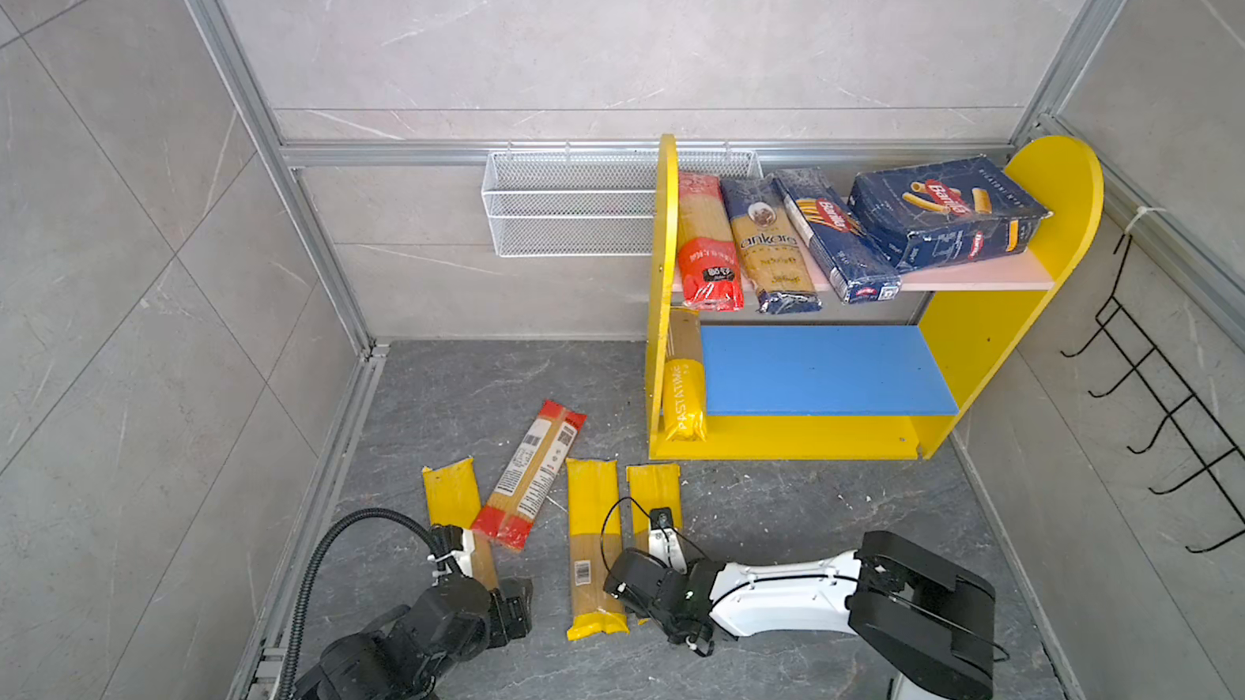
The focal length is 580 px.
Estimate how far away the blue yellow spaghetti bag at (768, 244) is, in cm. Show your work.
Opposite edges: (738, 254), (797, 235)
True span ≈ 8.2 cm
Span in the image = √((797 - 738)² + (254 - 235)²) = 62 px
Distance = focal length · true span / span in the image = 580 · 8.2 / 62 = 76.7 cm
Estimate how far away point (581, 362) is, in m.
1.20
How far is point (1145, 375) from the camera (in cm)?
73.9
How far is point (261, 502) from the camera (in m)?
0.93
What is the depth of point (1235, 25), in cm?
63.5
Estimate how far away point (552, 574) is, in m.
0.91
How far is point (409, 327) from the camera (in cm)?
124.3
